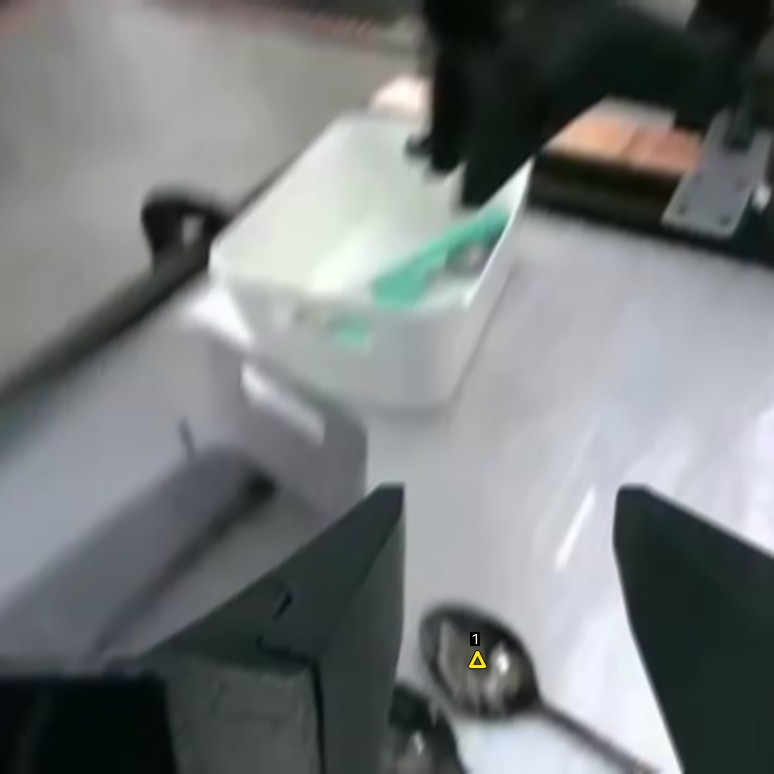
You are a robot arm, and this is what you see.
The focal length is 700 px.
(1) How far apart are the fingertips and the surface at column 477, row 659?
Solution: Approximately 0.197 m.
